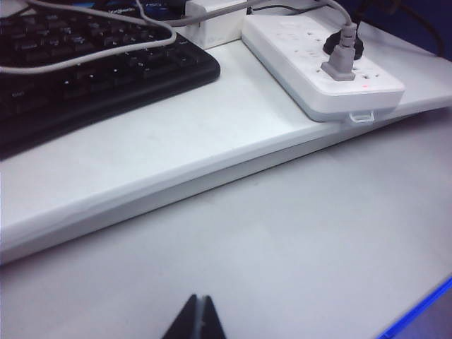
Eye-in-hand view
> In a straight line, how far is the socket seen at 318,67 from the fingertips?
23.7 centimeters.
> how far to strafe and how far to raise or lower to aim at the small grey plug seen at 340,65
9.6 centimeters to the right, 2.7 centimeters up.
> How far should I advance the hand so its fingertips are level with the white charger seen at 211,21?
31.3 centimeters.
> Distance the end effector must still advance to draw level with the small grey plug seen at 340,65?
20.7 centimeters.
> How far up or down in the gripper frame must the TCP shift to be aligned with the white charger seen at 211,21?
5.2 centimeters up.
